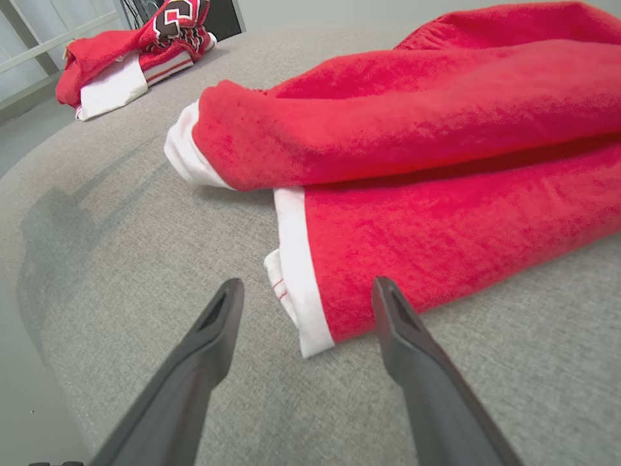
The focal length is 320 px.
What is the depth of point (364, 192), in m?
0.13
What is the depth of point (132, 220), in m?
0.21
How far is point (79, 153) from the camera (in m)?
0.31
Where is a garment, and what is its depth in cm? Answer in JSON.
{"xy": [120, 57], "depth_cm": 35.2}
